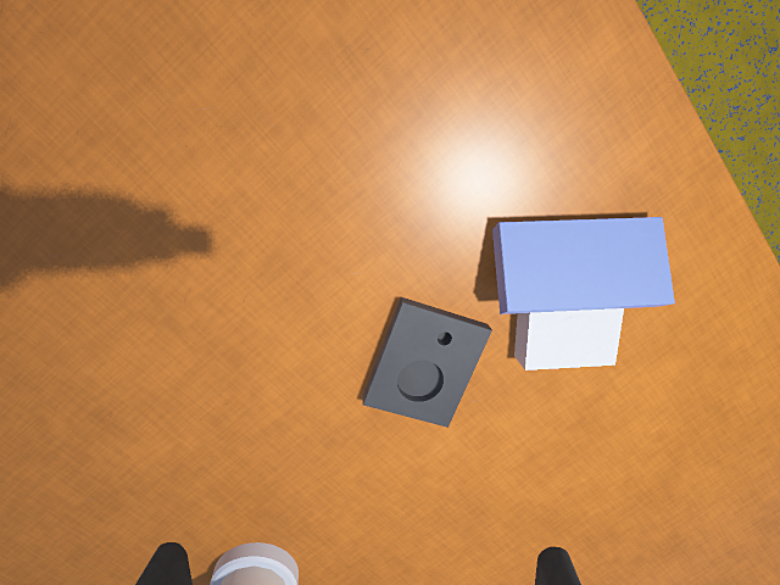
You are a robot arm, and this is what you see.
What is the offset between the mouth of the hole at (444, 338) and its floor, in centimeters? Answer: 1.3
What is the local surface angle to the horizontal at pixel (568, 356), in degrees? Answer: 0
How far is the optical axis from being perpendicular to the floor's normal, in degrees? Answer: 71
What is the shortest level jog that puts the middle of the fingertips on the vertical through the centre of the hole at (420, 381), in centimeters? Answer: 13.2
